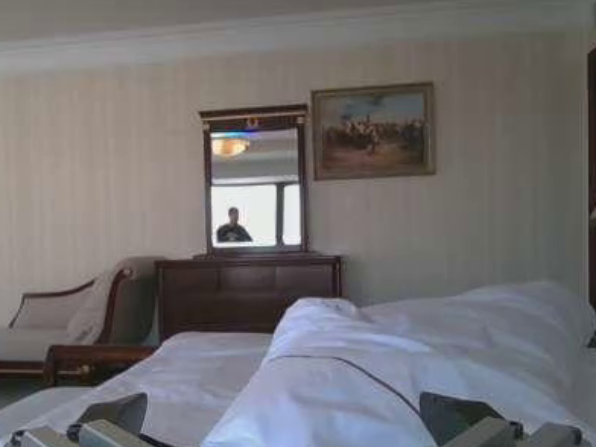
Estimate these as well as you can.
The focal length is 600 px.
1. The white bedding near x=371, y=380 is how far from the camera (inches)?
I'd estimate 26.4 inches.
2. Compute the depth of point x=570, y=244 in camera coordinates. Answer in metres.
Its depth is about 3.950 metres.
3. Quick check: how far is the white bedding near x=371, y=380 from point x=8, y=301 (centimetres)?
~432.1 centimetres
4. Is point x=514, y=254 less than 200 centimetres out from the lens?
Nope
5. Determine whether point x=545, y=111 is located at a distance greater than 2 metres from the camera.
Yep
